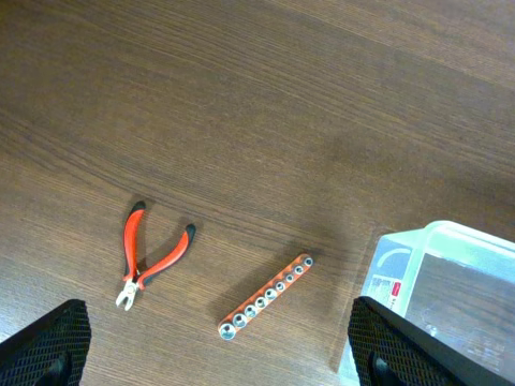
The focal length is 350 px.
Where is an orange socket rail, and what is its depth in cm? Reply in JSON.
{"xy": [236, 321], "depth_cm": 35.8}
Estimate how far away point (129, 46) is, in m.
0.40
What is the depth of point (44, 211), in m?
0.37
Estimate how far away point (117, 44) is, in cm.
39.8
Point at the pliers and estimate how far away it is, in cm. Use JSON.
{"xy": [136, 279], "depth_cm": 35.8}
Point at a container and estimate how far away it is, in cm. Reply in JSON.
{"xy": [472, 285], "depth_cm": 37.7}
